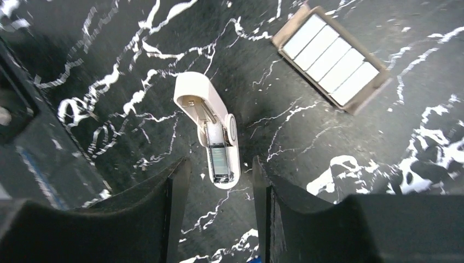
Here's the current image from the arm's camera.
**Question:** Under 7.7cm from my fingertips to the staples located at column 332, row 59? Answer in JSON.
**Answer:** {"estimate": false}

